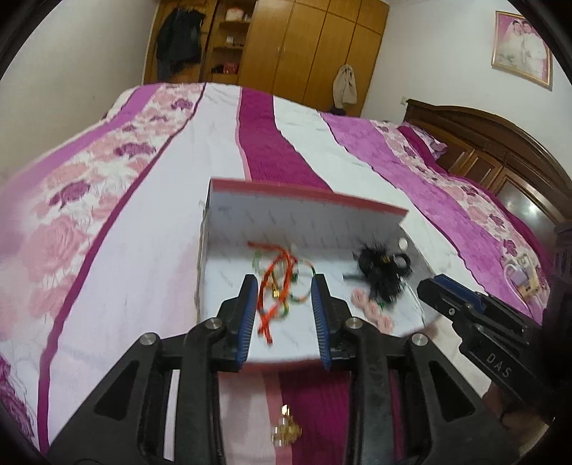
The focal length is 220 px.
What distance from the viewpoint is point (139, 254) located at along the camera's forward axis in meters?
0.21

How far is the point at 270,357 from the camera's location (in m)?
0.16

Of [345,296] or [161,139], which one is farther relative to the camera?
[161,139]

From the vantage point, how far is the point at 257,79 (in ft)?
6.69

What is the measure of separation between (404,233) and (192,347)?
316 millimetres

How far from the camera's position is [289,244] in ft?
0.94

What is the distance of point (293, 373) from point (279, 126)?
95.6 centimetres

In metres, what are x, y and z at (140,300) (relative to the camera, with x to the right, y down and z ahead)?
(-0.134, 0.068, 0.168)

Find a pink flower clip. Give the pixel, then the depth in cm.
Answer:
[371,309], 21.7 cm

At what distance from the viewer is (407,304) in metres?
0.25

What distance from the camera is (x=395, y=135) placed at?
49.47 inches

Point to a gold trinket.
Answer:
[286,431]

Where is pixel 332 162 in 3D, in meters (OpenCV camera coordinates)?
(0.153, -0.197, 0.634)

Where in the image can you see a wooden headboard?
(501,157)

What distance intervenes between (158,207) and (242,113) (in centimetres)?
81.6

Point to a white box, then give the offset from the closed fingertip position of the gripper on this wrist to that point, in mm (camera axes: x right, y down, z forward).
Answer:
[293,220], offset (14, -44, 134)

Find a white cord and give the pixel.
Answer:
[506, 276]

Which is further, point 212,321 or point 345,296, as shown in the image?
point 345,296

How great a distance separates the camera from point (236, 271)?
9.16 inches

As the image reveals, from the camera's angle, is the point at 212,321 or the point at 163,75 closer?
the point at 212,321

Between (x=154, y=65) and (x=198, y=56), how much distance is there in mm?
680

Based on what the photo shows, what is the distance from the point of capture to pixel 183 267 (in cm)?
21.5
